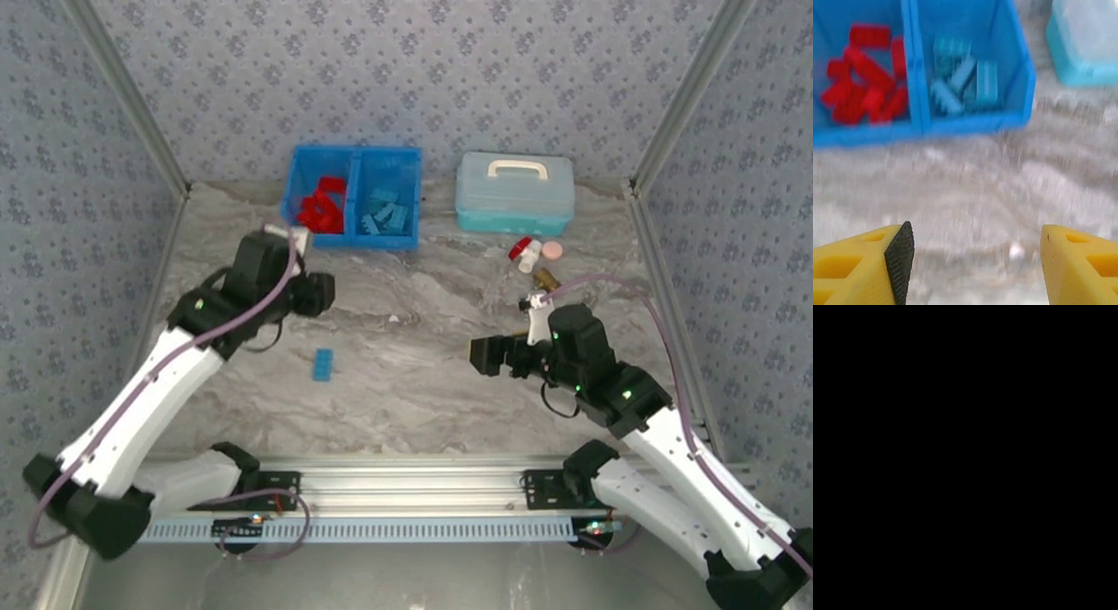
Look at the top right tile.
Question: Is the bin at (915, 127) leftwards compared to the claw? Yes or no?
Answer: yes

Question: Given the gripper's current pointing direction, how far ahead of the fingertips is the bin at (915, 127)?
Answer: Roughly 0.266m.

